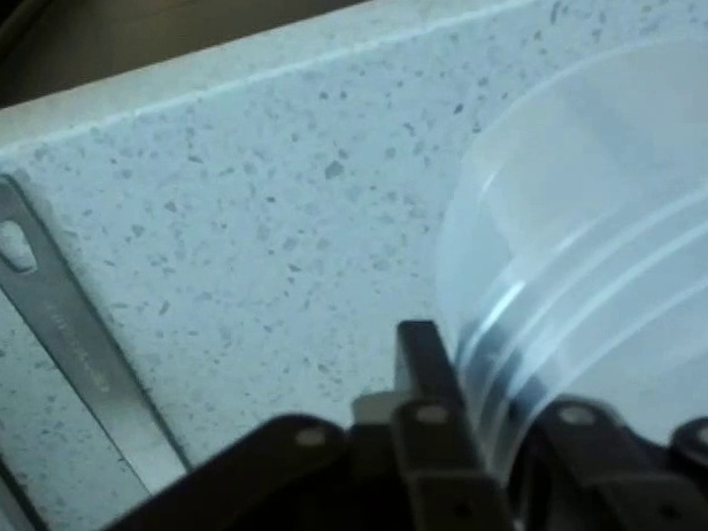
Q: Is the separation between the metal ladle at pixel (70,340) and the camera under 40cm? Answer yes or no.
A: Yes
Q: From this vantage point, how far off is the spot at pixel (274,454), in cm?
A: Its depth is about 11.4cm.
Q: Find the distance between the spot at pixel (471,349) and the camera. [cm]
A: About 16.3cm from the camera.
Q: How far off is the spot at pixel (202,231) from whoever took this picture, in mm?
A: About 234mm from the camera.
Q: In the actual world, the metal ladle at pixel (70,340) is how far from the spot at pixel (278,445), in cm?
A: Straight line: 14.8cm.
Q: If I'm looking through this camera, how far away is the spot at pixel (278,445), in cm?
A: Roughly 11.6cm from the viewpoint.
